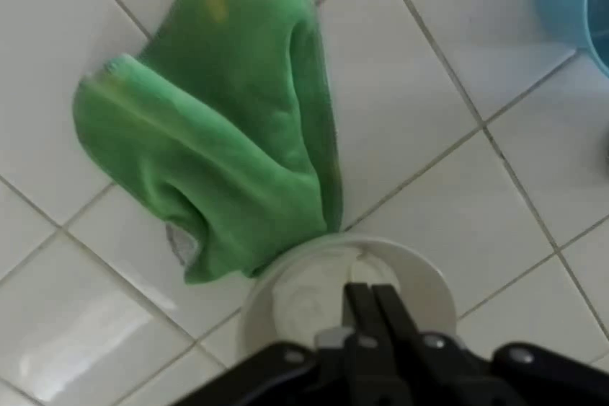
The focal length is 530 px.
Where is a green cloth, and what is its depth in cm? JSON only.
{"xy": [203, 116], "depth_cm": 25.3}
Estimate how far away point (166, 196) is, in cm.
28.8
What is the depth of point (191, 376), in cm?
36.9
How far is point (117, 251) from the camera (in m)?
0.317
